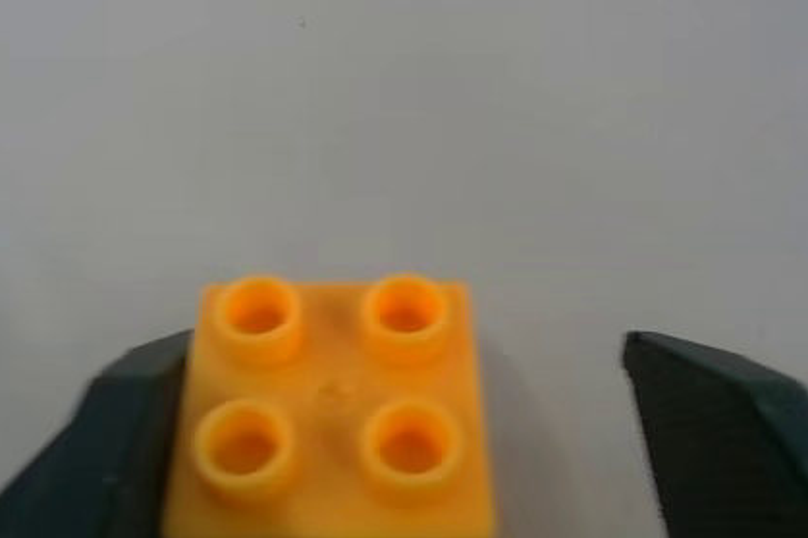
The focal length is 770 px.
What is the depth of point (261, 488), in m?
0.074
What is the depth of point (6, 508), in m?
0.064
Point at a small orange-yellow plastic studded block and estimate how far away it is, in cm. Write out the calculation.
Position in the image: (330, 523)
Endpoints: (172, 461), (486, 461)
Apparent size = 486 - 172 = 314 px
Physical size ≈ 3.3 cm
Distance from the camera = focal length * physical size / apparent size = 770 * 3.3 / 314 = 8.1 cm
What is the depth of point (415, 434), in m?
0.080
